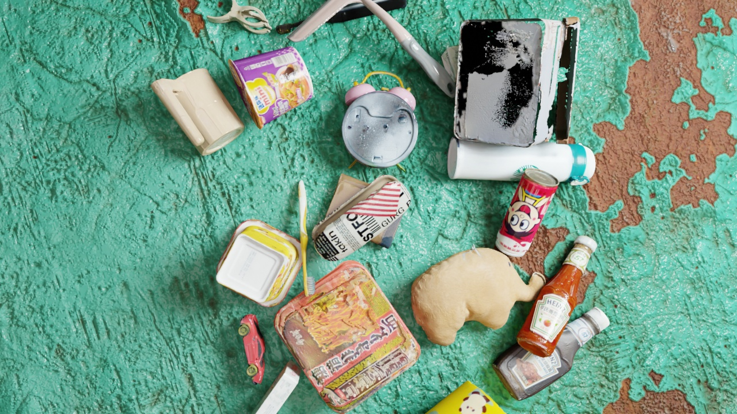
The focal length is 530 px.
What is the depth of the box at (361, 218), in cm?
80.5
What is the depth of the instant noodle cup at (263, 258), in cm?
77.7
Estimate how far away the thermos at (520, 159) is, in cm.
83.7
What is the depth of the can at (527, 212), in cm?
81.4
